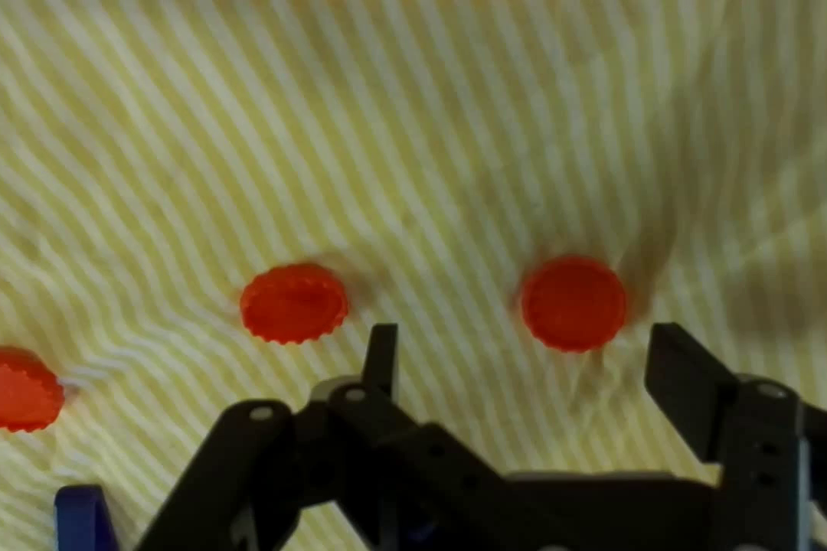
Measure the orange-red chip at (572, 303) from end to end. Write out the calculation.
Actual size ≈ 3.1 cm
Opposite edges: (521, 303), (625, 303)
Size in pixels = 625 - 521 = 104 px
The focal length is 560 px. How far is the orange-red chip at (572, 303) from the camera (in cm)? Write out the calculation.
Distance = focal length × actual size / size in pixels = 560 × 3.1 / 104 = 16.7 cm
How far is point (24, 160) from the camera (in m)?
0.149
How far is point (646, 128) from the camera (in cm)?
14.6
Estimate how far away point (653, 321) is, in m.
0.170
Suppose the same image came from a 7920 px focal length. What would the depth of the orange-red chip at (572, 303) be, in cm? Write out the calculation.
Distance = focal length × actual size / size in pixels = 7920 × 3.1 / 104 = 236.1 cm
